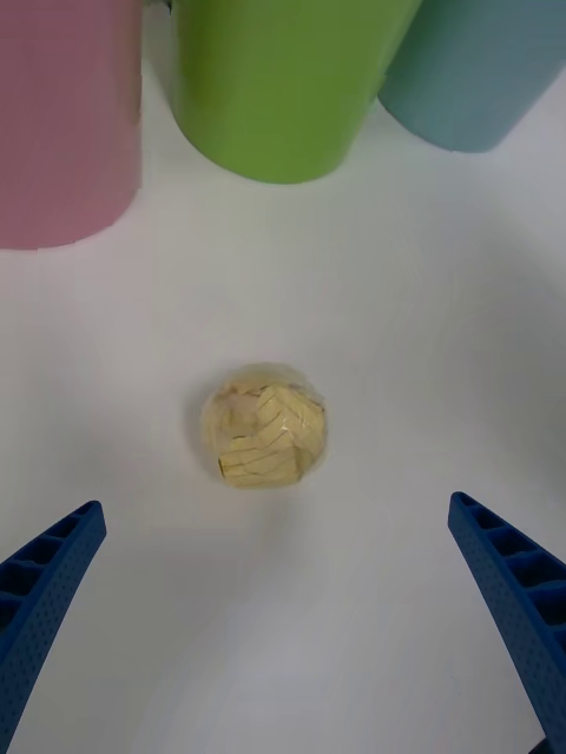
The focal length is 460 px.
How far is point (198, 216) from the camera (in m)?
0.33
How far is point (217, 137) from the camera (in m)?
0.33
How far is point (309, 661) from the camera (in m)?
0.23
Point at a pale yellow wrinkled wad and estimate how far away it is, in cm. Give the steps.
Pixel: (262, 425)
Edges: (203, 434), (324, 418)
Size in pixels = sqrt((324 - 203)^2 + (434 - 418)^2) = 122 px
Real size: about 6.0 cm
Depth = focal length * real size / size in pixels = 460 * 6.0 / 122 = 22.6 cm
